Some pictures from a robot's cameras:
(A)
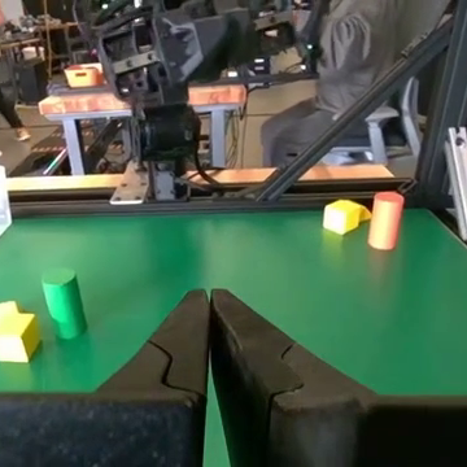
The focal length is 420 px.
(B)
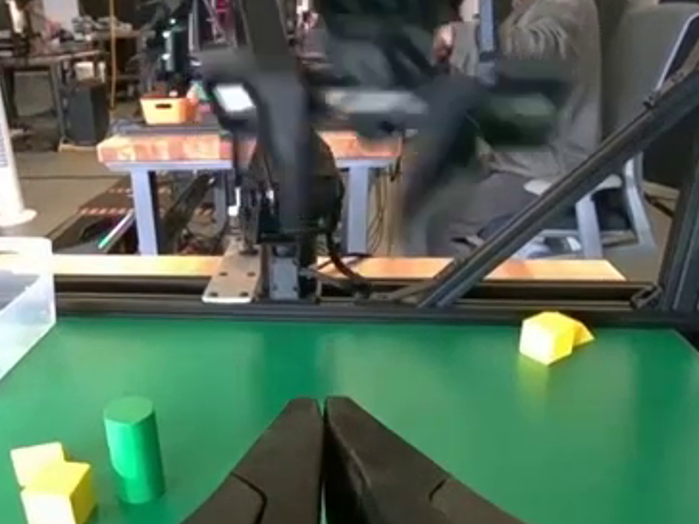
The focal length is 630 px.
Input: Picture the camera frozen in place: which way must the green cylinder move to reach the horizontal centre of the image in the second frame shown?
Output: Right
